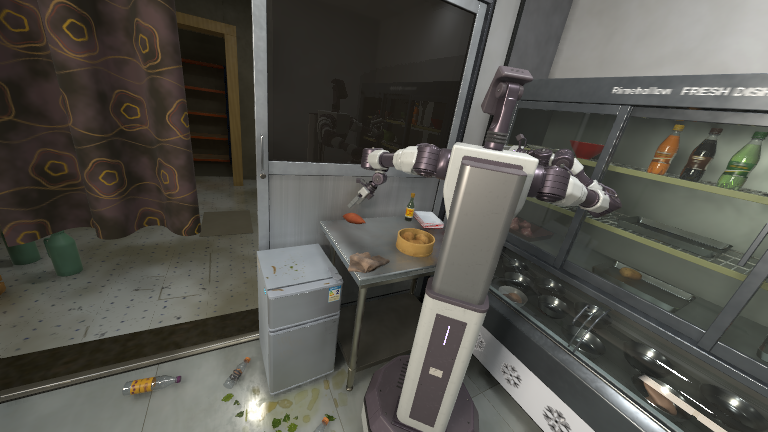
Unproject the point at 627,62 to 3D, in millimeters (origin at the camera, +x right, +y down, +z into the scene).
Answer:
(1452, -915, 1609)

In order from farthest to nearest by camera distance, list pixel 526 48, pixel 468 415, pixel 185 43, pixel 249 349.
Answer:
pixel 185 43 > pixel 526 48 > pixel 249 349 > pixel 468 415

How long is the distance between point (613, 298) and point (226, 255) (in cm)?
283.9

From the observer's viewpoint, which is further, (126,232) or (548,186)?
(126,232)

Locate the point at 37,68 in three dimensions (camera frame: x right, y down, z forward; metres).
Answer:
(-1.498, -0.638, 1.166)

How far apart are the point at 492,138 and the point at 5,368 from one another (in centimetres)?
251.0

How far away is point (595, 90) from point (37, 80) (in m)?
2.489

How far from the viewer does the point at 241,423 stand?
1276 millimetres

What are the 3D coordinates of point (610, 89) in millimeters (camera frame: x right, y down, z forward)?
(1003, -560, 1195)

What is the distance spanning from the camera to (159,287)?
202.0 cm

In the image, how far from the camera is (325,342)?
142.7cm

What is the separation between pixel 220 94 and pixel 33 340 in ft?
16.764

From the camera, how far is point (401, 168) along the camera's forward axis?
41.86 inches

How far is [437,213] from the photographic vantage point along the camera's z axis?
2.056 metres

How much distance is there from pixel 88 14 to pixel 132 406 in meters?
1.737

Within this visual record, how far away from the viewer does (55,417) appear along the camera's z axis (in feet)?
3.920

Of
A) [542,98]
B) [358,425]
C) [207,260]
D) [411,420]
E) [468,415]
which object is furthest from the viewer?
[207,260]

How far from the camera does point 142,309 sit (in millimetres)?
1810

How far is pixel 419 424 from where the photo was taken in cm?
109.8

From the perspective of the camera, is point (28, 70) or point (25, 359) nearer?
point (28, 70)

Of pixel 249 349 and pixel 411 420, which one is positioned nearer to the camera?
pixel 411 420

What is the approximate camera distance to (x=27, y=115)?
117.7cm

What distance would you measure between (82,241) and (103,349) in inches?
60.07
